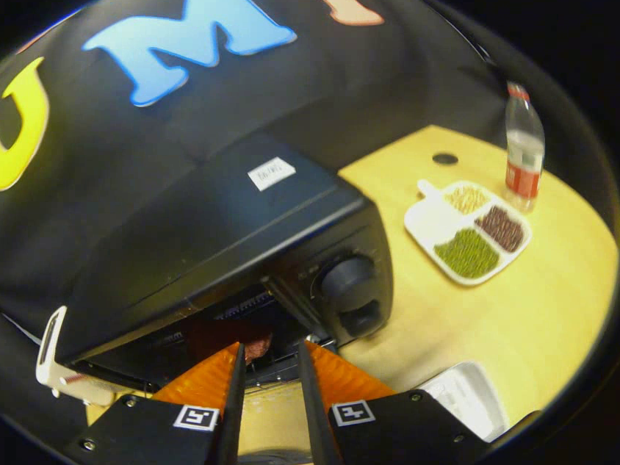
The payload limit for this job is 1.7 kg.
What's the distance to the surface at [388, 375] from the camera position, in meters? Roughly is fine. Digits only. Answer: 0.19
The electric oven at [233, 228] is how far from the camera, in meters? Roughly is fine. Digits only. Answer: 0.13
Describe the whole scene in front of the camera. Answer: A black oven with a round knob stands on a light wood-coloured table, with a reddish item inside it. To its right are a white divided tray holding three kinds of small grains or beans and a clear bottle with a red label. Two gripper fingers with orange pads reach in from the bottom, and large colourful letters show on a dark backdrop behind.
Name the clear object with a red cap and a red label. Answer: A plastic bottle
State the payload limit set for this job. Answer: The payload limit is 1.7 kg.
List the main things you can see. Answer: Oven, table, divided tray, grains or beans, bottle, gripper fingers, colourful letters
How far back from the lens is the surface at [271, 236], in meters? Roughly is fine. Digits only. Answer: 0.11
